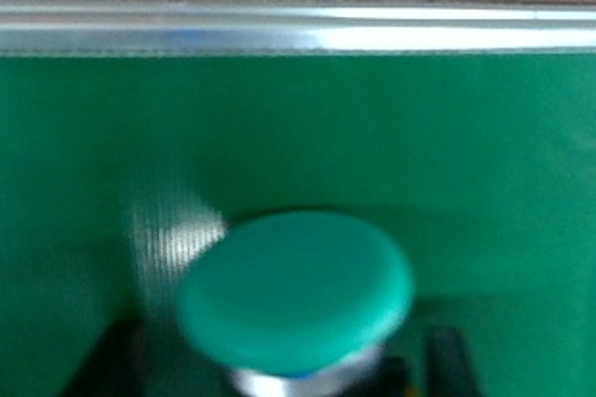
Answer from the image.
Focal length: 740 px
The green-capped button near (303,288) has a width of 2.9 cm.
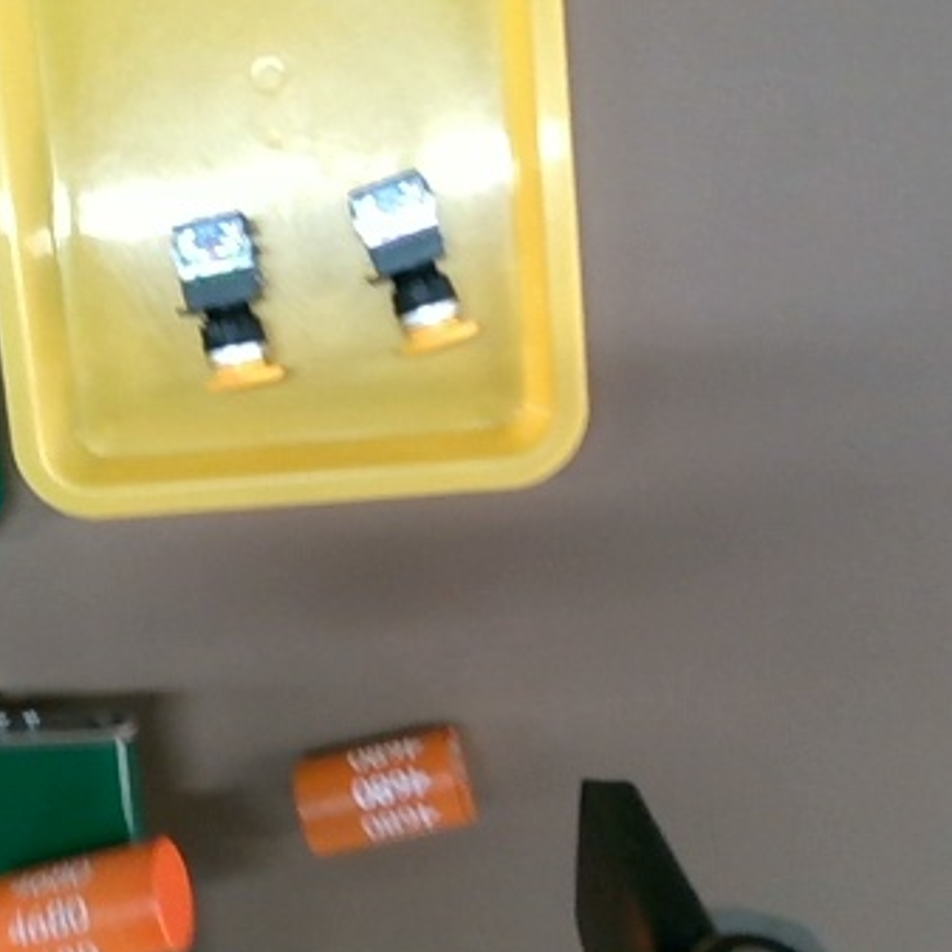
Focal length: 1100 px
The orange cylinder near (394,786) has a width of 4.7 cm.
